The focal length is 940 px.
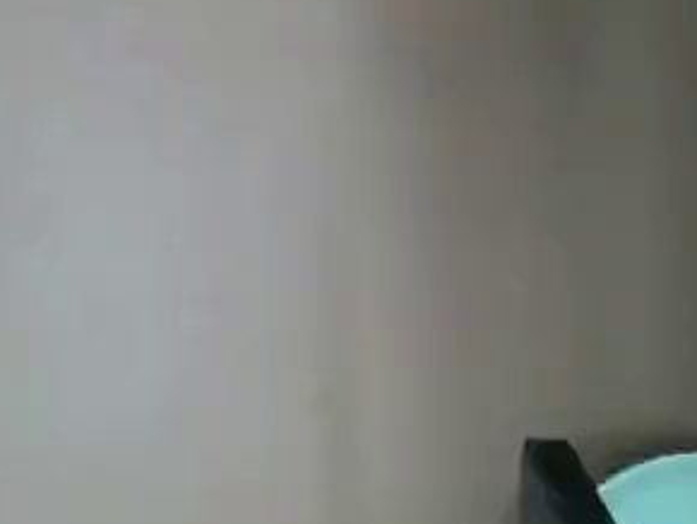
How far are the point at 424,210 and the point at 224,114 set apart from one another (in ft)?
0.466

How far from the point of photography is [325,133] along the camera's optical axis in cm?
58.8

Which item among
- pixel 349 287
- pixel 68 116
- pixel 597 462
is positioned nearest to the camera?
pixel 68 116

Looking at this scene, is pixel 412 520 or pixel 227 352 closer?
pixel 227 352

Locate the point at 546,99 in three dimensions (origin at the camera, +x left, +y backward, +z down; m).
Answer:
(-0.125, -0.591, -0.104)

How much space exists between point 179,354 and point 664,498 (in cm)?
34.5

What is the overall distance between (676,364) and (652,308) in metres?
0.043

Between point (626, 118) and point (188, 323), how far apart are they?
1.022 feet

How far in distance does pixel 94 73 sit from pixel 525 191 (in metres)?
0.284

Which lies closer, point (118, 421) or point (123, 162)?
point (123, 162)

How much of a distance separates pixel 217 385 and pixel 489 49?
28.1cm

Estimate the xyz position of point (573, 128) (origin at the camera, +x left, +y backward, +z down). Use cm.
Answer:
(-14.3, -59.8, -8.6)

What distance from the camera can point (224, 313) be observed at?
2.018 feet

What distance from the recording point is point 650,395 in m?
0.650

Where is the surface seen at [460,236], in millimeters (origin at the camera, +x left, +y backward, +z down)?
(-72, -612, -18)

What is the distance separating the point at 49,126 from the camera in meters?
0.575

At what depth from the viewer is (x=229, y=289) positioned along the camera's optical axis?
2.004ft

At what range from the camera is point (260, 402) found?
0.633m

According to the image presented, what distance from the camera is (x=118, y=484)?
64.2cm

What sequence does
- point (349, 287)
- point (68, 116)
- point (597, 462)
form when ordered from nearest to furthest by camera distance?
1. point (68, 116)
2. point (349, 287)
3. point (597, 462)

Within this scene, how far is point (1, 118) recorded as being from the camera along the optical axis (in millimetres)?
572

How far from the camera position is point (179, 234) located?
0.599 meters
